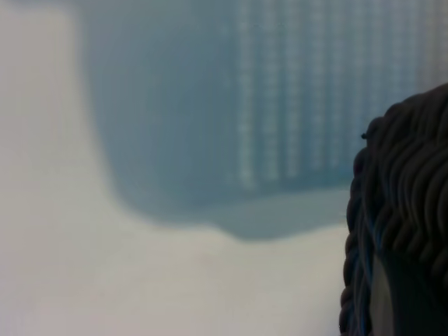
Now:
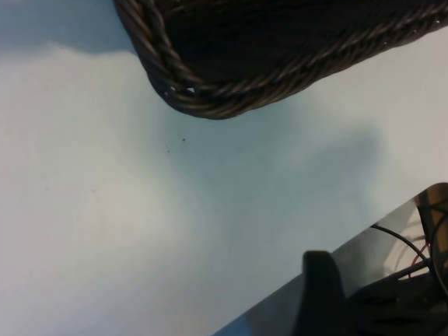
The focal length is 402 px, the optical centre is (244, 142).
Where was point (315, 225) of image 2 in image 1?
out of view
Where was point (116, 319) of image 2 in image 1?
out of view
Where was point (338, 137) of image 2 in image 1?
out of view
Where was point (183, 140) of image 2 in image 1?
out of view
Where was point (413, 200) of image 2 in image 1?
out of view
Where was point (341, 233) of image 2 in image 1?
out of view
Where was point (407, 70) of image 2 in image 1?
out of view
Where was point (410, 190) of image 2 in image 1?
out of view
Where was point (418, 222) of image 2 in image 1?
out of view
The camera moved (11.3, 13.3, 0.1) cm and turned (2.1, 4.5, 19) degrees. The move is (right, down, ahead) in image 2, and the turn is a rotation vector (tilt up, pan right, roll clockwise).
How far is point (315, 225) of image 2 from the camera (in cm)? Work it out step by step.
In image 1: out of view, so can't triangulate
Estimated depth ≈ 23.1 cm
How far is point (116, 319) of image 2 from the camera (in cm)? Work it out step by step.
In image 1: out of view, so can't triangulate
Estimated depth ≈ 18.1 cm
